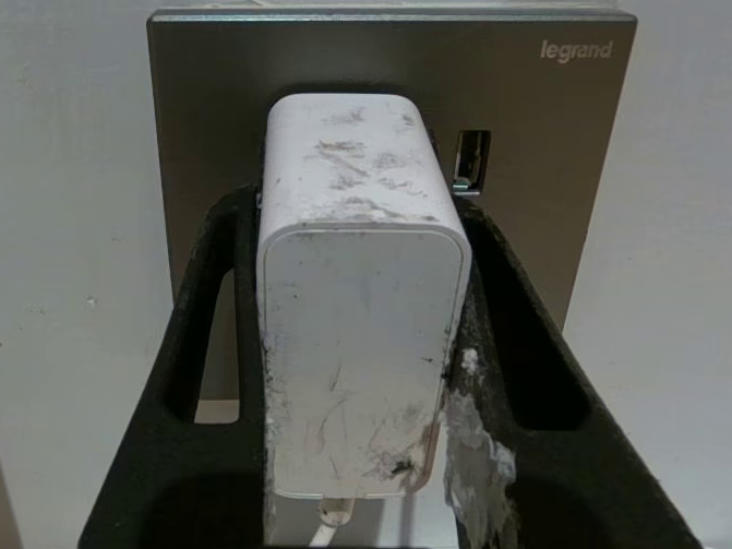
When shrinking the frame from the right edge only, which survives the crop longest, the grey wall socket or the white adapter?
the white adapter

To slide the grey wall socket away from the centre of the photo, which side of it should I push, right or left?
left

Scrolling through this picture from its upper end, which of the grey wall socket or the white adapter do you come across first?
the grey wall socket

For a loop over y counting up from 0 in top-left-origin pixel coordinates, which is reached first, the white adapter or the grey wall socket?
the grey wall socket

